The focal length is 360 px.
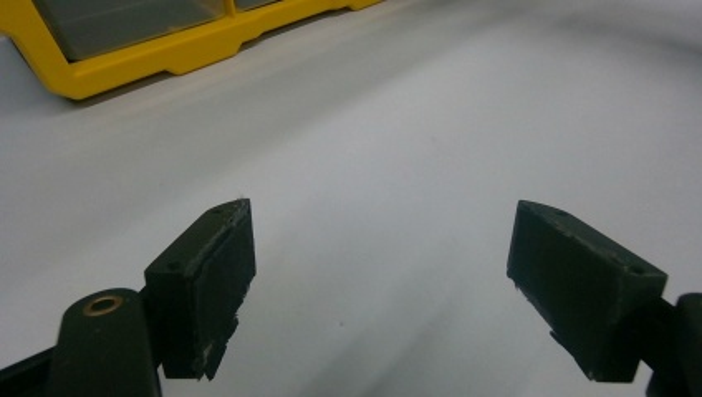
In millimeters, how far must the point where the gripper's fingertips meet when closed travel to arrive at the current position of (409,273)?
64

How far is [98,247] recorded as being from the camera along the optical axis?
0.170 m

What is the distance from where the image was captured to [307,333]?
0.483 ft

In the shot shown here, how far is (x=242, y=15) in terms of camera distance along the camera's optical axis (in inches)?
11.43

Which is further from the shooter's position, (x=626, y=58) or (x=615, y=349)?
(x=626, y=58)

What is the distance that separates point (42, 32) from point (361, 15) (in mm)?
258

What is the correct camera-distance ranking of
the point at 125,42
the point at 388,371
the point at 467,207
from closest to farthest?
the point at 388,371 < the point at 467,207 < the point at 125,42

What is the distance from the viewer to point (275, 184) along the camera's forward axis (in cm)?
20.2

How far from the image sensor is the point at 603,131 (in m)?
0.247

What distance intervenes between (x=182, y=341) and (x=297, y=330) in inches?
3.36

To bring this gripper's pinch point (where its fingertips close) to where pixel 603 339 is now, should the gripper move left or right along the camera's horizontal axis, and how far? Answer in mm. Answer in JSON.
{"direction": "right", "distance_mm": 38}

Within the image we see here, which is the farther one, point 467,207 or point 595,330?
point 467,207

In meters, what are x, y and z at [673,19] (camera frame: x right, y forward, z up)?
(0.347, 0.383, 0.192)

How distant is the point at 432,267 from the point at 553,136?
0.142 metres

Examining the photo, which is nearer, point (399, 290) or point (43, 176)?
point (399, 290)

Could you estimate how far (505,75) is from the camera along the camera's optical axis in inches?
11.48

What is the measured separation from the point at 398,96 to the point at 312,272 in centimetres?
15.6

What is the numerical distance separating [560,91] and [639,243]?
14.4 cm

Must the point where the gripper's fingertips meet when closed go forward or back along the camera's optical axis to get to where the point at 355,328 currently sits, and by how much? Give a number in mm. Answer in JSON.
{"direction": "forward", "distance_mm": 37}

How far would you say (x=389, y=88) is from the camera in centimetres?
27.1

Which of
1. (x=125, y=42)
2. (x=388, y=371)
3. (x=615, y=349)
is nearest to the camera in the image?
(x=615, y=349)

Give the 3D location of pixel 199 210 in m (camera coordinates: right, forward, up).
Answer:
(-0.078, 0.187, -0.007)

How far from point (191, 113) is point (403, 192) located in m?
0.153

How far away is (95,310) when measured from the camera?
63 millimetres

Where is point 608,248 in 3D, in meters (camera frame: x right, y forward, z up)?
(0.051, 0.070, -0.010)

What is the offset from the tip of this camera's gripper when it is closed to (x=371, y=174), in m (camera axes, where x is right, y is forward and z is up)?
(0.002, 0.098, 0.020)

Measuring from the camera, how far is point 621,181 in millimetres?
215
